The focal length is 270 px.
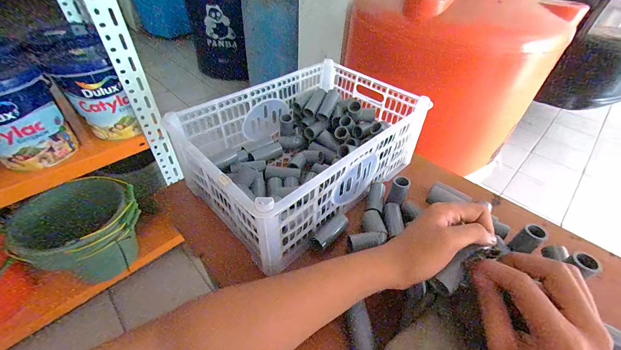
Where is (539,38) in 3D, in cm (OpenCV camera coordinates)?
(67.6, -40.2, 79.9)

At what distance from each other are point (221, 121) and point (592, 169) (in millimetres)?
2294

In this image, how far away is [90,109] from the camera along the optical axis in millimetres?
658

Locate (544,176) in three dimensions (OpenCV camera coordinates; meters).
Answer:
(1.429, 0.012, 1.652)

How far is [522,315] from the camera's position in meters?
0.247

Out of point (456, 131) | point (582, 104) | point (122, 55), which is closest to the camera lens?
point (122, 55)

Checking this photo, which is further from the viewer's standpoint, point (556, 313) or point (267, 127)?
point (267, 127)

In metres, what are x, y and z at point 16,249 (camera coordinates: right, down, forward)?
(-0.738, 0.187, 0.679)

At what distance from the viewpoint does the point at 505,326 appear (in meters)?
0.258

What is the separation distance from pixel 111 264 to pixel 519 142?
90.86 inches

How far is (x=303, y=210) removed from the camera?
372 mm

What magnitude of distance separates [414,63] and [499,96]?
0.306 meters

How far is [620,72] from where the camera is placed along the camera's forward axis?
1367mm

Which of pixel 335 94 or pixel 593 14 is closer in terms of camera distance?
pixel 335 94

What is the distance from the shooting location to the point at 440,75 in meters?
0.893

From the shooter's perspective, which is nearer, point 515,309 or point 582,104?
point 515,309

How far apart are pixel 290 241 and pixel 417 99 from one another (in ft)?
1.189

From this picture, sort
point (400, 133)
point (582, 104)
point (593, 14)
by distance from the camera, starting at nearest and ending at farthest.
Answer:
point (400, 133) < point (593, 14) < point (582, 104)

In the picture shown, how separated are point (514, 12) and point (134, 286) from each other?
152.3 centimetres

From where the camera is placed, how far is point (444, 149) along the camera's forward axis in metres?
1.002

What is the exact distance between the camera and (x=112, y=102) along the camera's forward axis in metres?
0.661

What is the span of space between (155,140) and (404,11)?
2.731ft

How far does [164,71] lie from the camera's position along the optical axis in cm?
82.8
